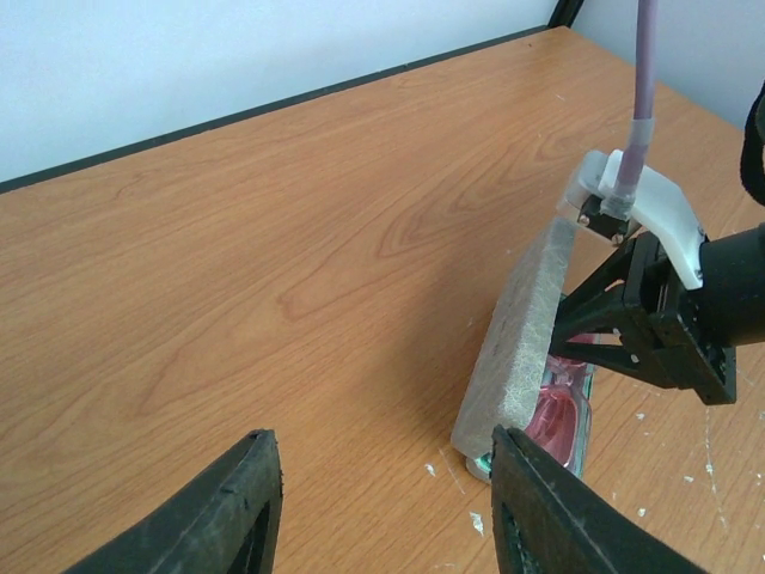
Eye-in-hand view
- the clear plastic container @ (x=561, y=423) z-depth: 0.276 metres
